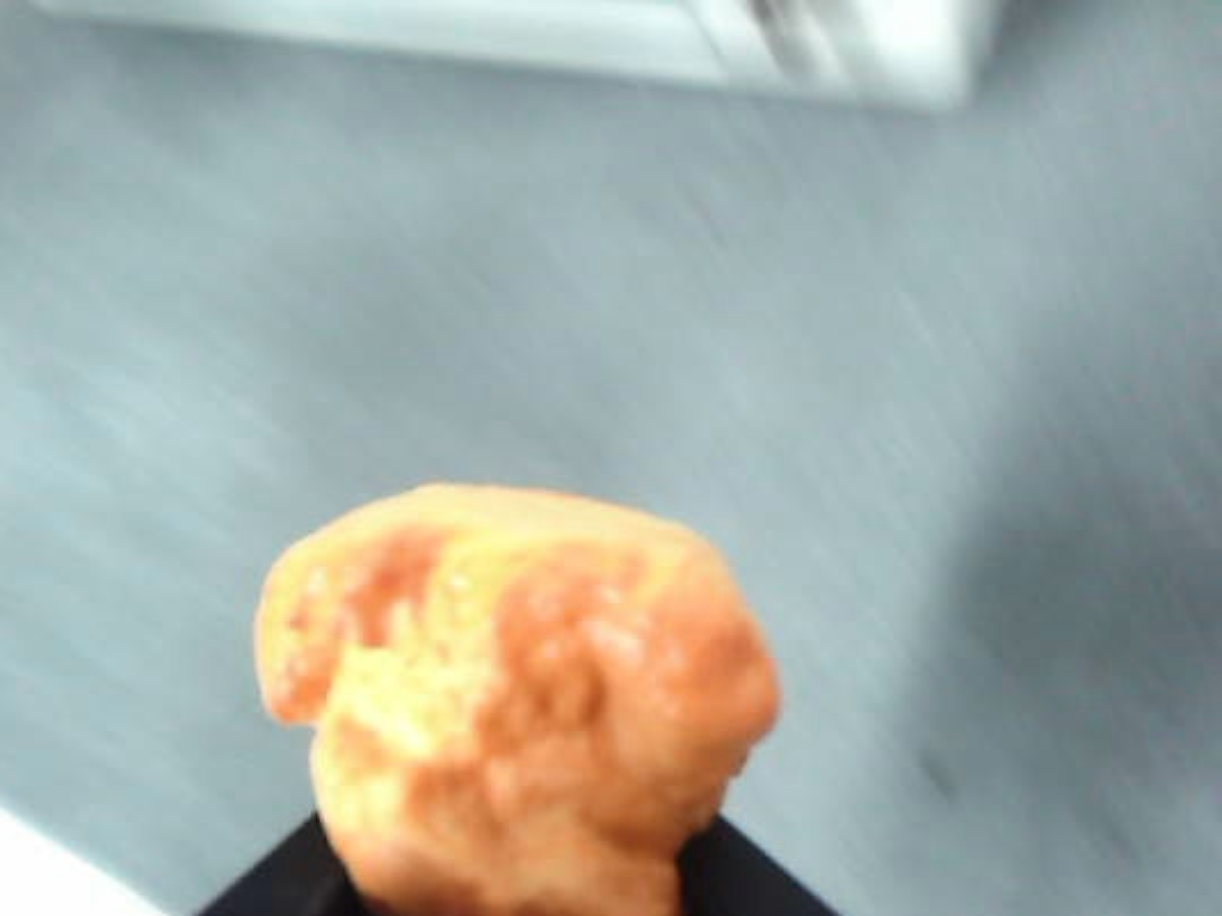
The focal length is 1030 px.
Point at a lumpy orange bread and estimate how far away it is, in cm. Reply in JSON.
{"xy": [528, 675], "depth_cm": 8.3}
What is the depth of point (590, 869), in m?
0.08
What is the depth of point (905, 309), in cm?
28.6
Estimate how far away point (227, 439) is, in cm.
37.5
